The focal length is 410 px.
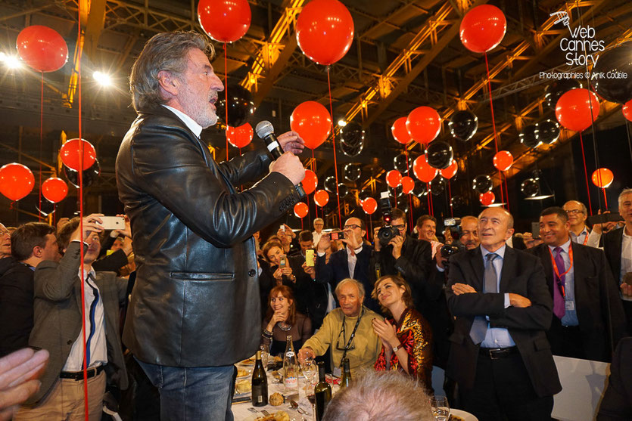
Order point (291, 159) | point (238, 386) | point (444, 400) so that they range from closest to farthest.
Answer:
point (291, 159)
point (444, 400)
point (238, 386)

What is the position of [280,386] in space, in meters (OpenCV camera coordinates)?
(-0.20, 0.99, 2.29)

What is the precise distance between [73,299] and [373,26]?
28.6ft

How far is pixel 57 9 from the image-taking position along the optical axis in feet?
23.1

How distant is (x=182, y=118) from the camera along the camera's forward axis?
39.3 inches

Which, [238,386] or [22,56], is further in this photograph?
[22,56]

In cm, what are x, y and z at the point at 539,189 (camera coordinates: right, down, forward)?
(601, -57, 1100)

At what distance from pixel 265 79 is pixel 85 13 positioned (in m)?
3.35

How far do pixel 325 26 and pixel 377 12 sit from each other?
624 centimetres

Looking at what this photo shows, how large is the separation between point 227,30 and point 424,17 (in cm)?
724

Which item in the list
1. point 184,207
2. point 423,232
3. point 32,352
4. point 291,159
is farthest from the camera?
point 423,232

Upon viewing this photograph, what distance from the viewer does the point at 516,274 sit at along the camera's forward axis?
250 centimetres

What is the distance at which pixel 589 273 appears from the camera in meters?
3.08

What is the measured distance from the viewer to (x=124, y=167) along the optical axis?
0.94 meters

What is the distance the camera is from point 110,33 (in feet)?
25.7

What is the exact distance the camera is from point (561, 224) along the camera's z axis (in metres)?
3.32

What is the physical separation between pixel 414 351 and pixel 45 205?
29.8 feet

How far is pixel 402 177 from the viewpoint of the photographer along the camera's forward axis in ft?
30.3

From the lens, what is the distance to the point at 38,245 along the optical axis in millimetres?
2664

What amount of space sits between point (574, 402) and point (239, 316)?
6.84ft

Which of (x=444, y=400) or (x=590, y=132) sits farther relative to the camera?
(x=590, y=132)

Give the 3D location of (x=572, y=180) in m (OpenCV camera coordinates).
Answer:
(7.75, -0.91, 12.34)

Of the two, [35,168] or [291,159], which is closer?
[291,159]
